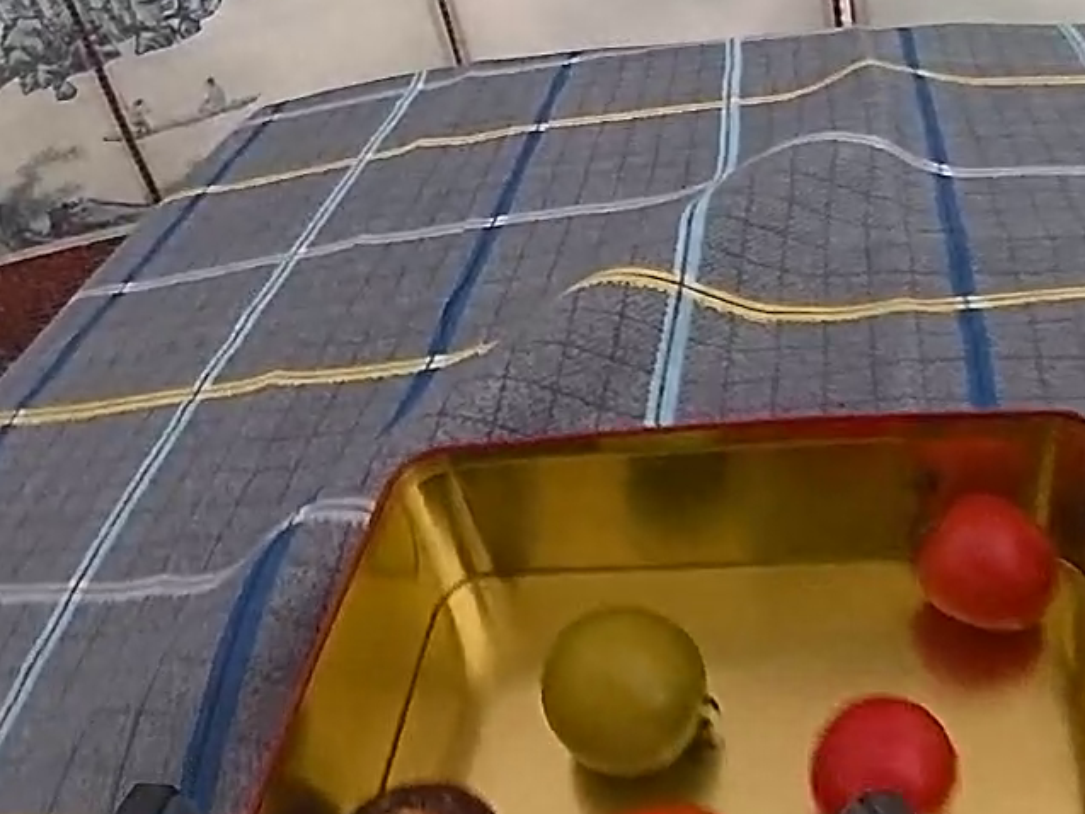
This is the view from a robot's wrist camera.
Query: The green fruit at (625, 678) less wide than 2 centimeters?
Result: no
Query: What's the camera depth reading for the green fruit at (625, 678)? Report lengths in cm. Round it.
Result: 22
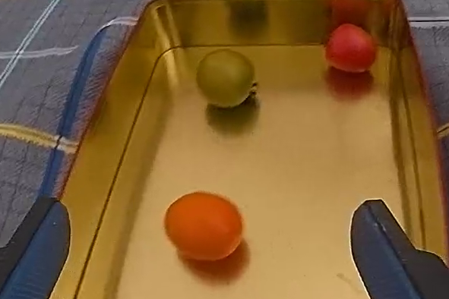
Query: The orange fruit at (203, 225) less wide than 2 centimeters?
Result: no
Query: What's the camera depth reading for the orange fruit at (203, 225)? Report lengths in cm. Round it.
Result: 21
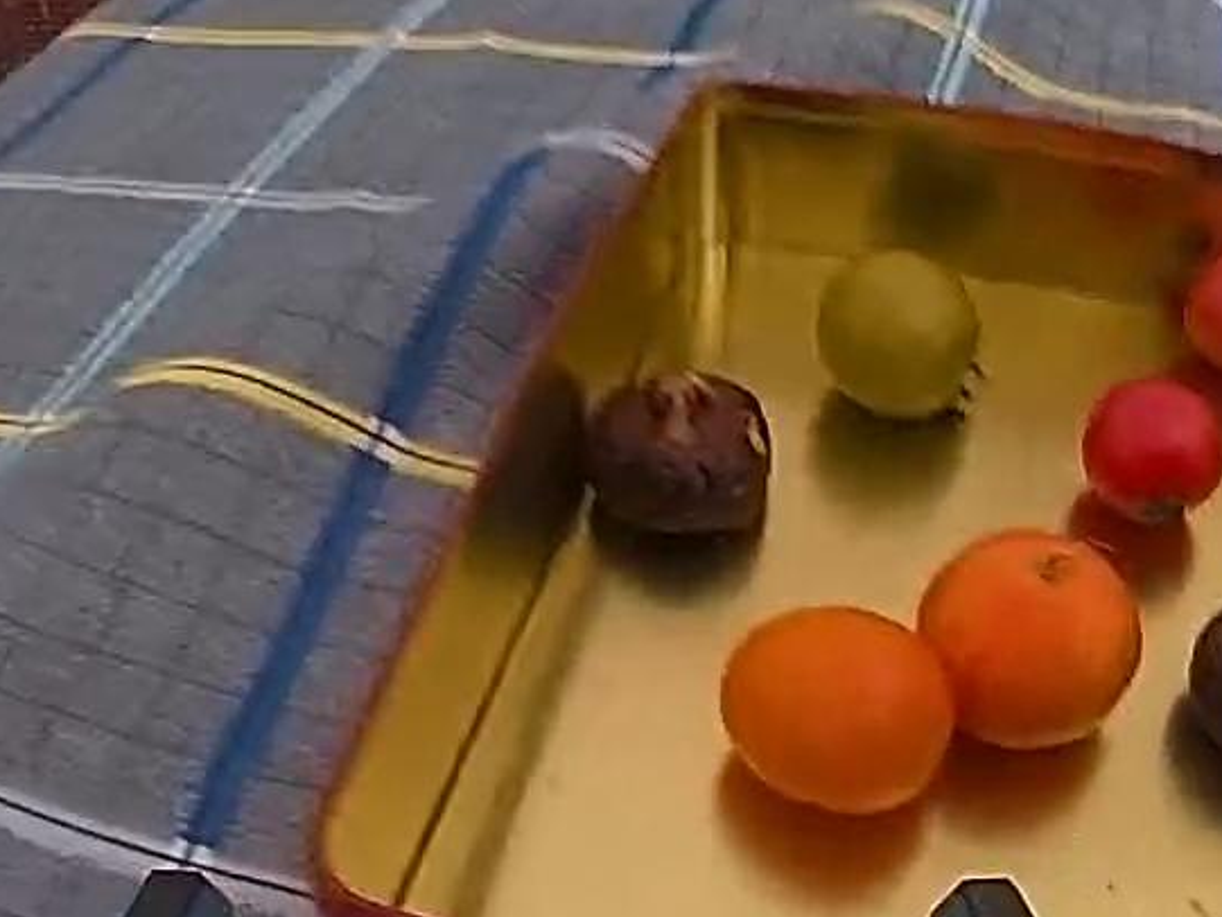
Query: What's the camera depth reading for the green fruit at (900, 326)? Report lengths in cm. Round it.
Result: 29
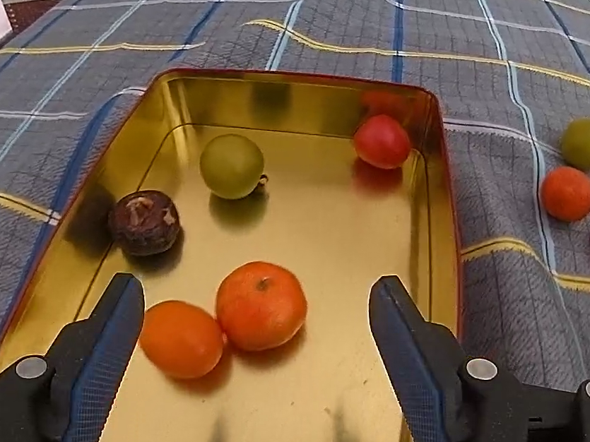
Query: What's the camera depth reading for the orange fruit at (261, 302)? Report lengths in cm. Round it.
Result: 17
